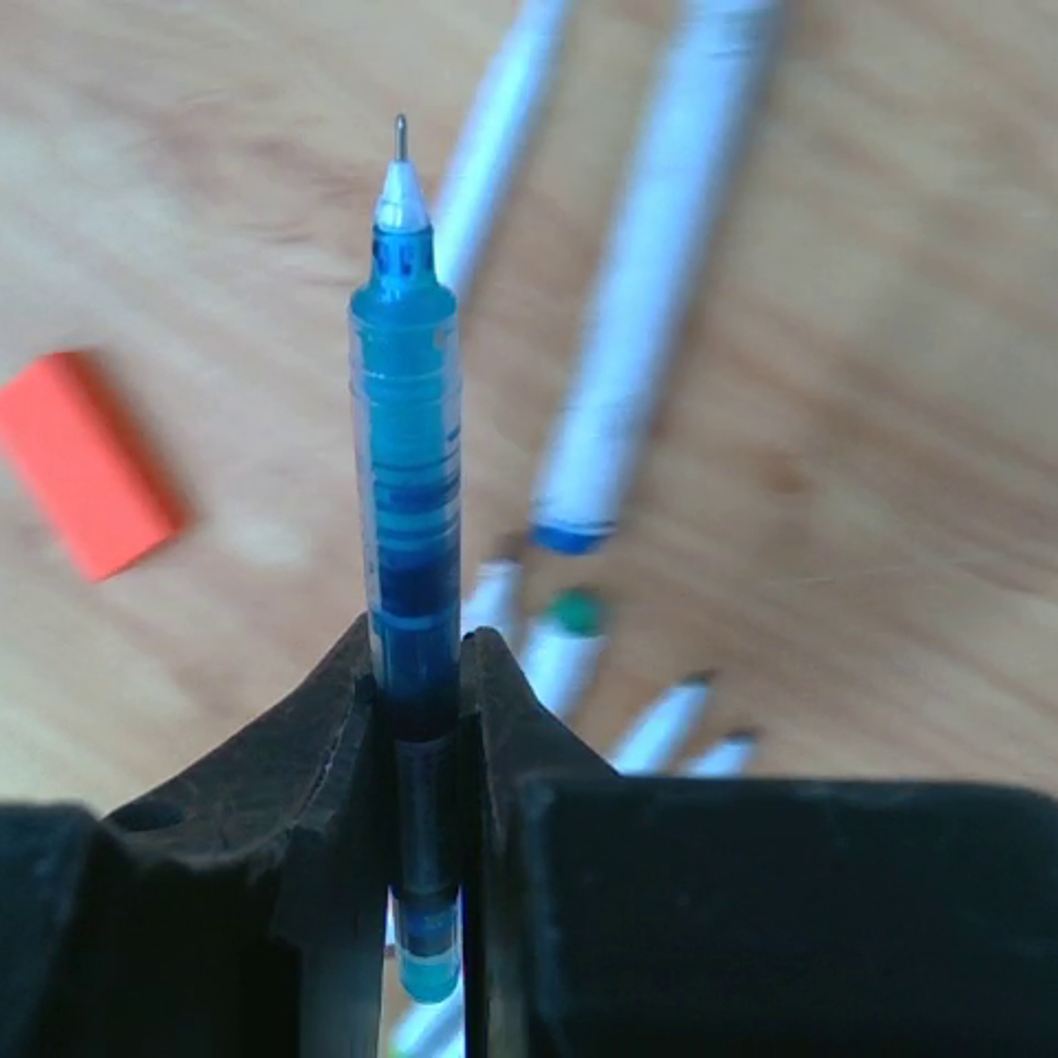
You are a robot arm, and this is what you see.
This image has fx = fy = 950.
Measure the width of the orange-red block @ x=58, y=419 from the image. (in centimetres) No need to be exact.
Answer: 3
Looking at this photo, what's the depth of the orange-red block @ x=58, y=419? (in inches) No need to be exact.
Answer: 9
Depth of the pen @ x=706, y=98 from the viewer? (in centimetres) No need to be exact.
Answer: 17
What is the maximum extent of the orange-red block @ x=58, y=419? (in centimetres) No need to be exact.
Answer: 5
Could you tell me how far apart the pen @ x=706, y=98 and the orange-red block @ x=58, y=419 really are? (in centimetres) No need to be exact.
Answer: 15
